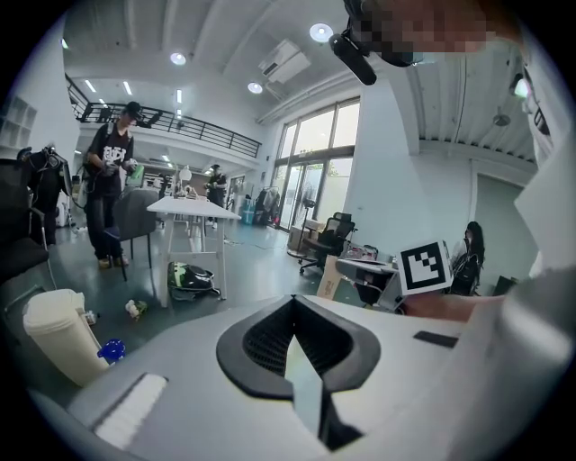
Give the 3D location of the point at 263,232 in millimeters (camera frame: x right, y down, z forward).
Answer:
(-725, 113, 3756)

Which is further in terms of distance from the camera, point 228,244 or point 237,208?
point 237,208

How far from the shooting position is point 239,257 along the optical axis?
6.385 feet

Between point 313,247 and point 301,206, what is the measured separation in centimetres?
232.8

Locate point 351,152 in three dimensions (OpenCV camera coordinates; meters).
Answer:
(1.473, -1.804, 2.807)

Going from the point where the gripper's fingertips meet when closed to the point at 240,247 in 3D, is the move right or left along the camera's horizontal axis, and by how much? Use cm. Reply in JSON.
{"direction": "left", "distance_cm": 87.1}

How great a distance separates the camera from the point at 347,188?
2685 millimetres

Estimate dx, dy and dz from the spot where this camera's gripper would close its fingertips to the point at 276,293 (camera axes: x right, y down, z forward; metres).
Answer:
(-0.137, 0.617, 1.222)

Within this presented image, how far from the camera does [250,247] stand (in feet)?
8.106

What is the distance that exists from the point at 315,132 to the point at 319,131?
178mm

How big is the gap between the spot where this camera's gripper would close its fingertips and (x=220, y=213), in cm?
92.2

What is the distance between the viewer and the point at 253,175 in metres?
5.640

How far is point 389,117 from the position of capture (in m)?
1.931

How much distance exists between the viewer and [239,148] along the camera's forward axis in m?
4.964

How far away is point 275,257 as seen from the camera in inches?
90.39

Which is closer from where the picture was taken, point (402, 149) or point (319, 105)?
point (402, 149)

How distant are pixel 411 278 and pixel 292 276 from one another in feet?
5.597

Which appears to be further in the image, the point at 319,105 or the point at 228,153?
the point at 228,153

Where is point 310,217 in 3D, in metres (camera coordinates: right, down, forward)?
(0.582, -0.315, 3.738)

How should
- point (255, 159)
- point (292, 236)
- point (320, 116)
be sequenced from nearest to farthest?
point (292, 236), point (320, 116), point (255, 159)

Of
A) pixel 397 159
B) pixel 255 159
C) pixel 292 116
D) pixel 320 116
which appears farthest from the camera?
pixel 255 159

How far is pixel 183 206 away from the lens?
0.828m

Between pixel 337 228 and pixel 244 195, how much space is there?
13.995 ft

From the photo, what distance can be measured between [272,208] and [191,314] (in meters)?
3.901

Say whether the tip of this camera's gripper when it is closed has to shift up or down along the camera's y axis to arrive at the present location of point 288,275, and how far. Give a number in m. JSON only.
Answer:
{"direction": "down", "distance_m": 0.572}

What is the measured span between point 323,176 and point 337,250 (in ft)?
7.527

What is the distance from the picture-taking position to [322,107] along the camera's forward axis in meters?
3.437
